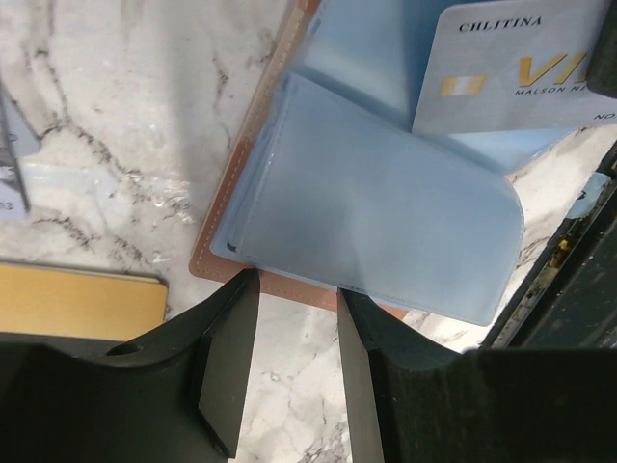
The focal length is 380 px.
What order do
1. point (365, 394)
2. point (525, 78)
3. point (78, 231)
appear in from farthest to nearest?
1. point (78, 231)
2. point (525, 78)
3. point (365, 394)

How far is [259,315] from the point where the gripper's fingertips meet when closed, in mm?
36

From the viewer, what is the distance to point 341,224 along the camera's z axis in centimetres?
11.6

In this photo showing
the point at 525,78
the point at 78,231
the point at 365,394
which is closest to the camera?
the point at 365,394

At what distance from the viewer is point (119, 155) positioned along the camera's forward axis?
12.4 cm

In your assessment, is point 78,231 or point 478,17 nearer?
point 478,17

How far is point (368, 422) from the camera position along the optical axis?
0.066 m

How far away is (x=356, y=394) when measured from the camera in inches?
3.27

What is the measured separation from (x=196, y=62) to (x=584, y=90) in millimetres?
112

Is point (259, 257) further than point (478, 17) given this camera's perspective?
Yes

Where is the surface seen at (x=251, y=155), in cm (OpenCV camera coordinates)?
(-1.8, -2.4, 11.4)

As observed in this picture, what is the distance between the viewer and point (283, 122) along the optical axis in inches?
4.05

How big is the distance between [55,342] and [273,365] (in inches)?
3.90

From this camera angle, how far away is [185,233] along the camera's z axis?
0.474ft

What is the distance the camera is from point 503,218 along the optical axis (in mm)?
123

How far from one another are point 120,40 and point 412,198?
96mm

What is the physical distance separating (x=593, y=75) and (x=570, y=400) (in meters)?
0.096

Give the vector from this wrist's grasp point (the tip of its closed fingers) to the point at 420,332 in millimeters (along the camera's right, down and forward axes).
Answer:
(65, 32, 51)

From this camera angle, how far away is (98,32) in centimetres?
10.5

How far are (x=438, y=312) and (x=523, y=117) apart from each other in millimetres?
68

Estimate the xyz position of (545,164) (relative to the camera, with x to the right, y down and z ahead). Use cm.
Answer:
(9.6, -2.9, 15.4)

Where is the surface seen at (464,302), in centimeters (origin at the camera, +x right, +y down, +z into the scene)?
(5.2, 2.3, 12.9)

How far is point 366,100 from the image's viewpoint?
118 mm

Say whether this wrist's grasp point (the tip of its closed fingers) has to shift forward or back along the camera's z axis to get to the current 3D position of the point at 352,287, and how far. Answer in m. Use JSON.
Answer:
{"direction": "back", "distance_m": 0.027}

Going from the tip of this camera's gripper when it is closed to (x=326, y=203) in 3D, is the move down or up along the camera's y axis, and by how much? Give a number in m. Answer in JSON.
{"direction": "up", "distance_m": 0.029}

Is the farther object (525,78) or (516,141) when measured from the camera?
(516,141)

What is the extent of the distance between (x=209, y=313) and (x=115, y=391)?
0.170 ft
